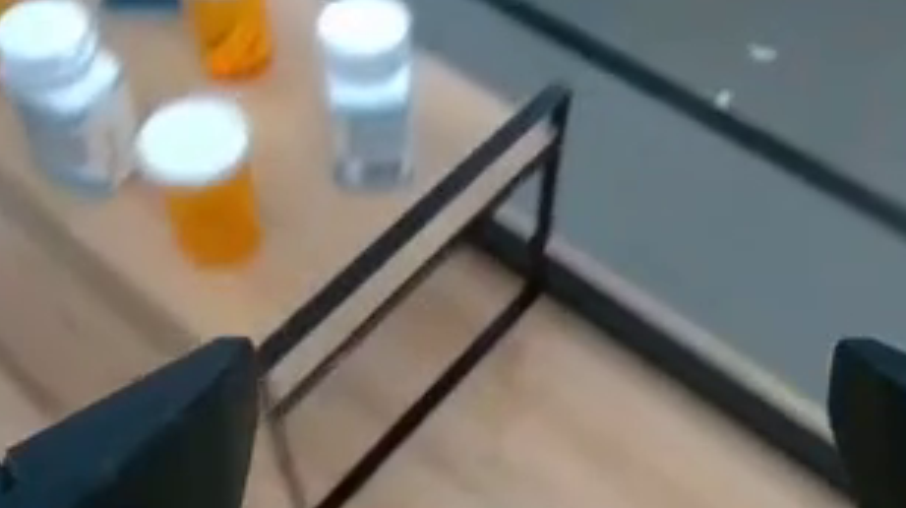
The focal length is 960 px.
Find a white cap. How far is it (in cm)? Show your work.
Pixel: (193, 134)
Edges: (137, 143), (249, 143)
Apparent size = 249 - 137 = 112 px
True size ~ 4.5 cm
Distance = focal length * true size / apparent size = 960 * 4.5 / 112 = 38.6 cm
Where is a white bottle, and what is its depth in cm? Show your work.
Pixel: (63, 72)
Edges: (25, 1), (114, 187)
Apparent size = sqrt((114 - 25)**2 + (187 - 1)**2) = 206 px
True size ~ 9.2 cm
Distance = focal length * true size / apparent size = 960 * 9.2 / 206 = 42.9 cm
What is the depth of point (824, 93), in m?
1.951
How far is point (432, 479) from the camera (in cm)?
52.7
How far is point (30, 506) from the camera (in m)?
0.066
